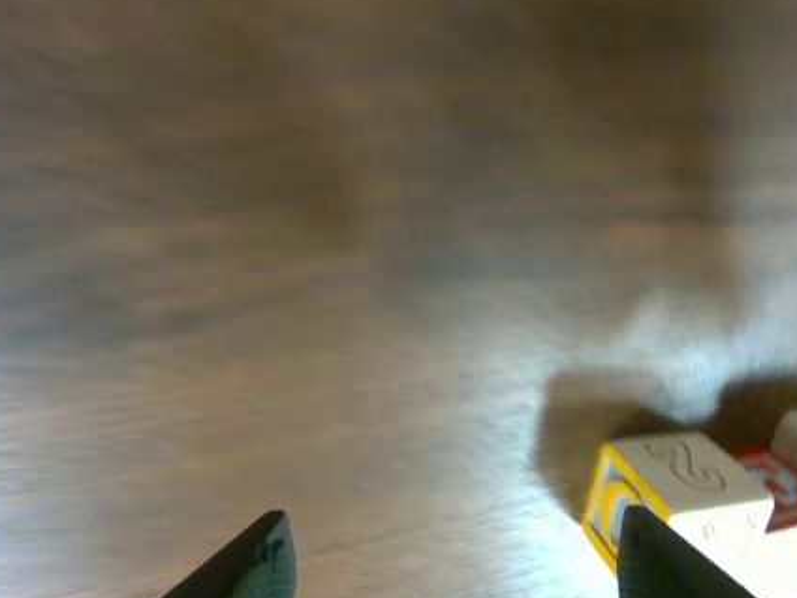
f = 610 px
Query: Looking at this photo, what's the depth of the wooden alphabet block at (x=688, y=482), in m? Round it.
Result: ~0.15 m
